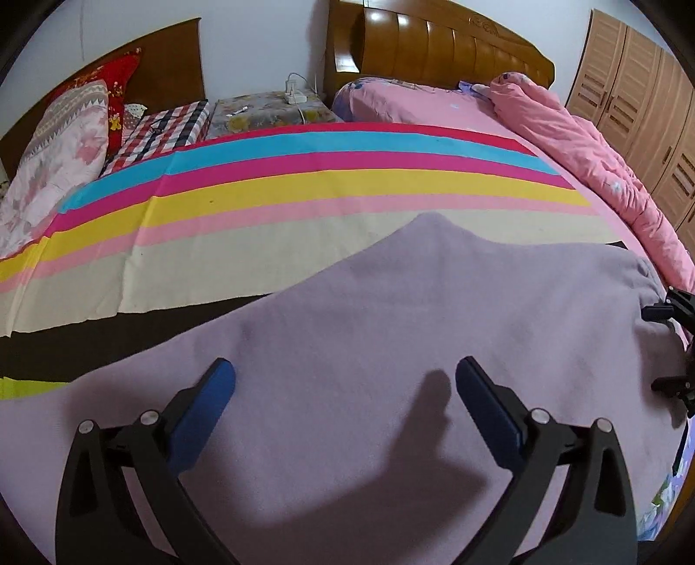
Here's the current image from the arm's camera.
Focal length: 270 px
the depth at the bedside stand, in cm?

About 90.4 centimeters.

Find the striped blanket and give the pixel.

<303, 191>

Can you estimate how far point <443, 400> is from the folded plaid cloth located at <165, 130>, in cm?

That's roughly 119.0 centimeters.

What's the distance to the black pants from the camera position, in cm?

This photo doesn't show any black pants.

